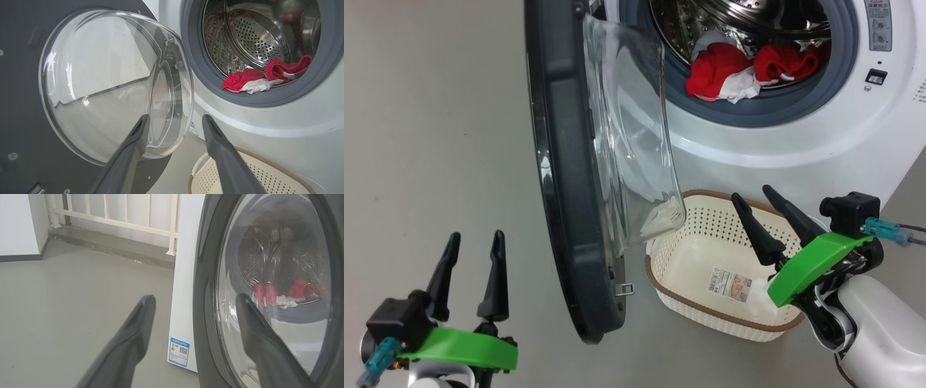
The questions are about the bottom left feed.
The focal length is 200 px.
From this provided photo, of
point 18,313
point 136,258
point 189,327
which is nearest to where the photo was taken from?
point 189,327

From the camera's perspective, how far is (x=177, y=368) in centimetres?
72.8

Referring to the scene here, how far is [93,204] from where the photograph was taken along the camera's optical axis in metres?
1.382

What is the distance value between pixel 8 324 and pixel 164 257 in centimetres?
82.8

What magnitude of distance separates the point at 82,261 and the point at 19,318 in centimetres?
55.6

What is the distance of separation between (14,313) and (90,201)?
0.850m

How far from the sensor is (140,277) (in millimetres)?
1227

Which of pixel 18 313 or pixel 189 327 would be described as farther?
pixel 18 313

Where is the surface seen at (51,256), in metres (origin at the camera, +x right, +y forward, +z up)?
(-0.808, 1.418, 0.230)

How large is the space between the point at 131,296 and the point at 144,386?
489 mm

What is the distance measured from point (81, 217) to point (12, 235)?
421 millimetres

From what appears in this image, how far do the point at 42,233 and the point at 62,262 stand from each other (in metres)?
0.278

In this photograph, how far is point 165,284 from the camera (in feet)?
3.868

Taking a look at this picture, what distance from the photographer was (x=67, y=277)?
119.8 centimetres

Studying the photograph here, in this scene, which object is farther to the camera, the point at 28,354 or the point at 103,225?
the point at 103,225

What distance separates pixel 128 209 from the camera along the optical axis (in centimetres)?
132.0

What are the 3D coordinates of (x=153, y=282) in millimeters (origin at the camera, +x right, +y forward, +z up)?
(-100, 1188, 50)

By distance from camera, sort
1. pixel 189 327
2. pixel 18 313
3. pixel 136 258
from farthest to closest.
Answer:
pixel 136 258 > pixel 18 313 > pixel 189 327

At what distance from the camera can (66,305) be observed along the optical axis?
0.989 m

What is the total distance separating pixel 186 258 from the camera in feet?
1.683

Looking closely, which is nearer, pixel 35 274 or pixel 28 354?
pixel 28 354

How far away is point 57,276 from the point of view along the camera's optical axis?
1.211 metres

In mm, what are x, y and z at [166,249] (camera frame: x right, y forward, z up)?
(-36, 1394, 290)
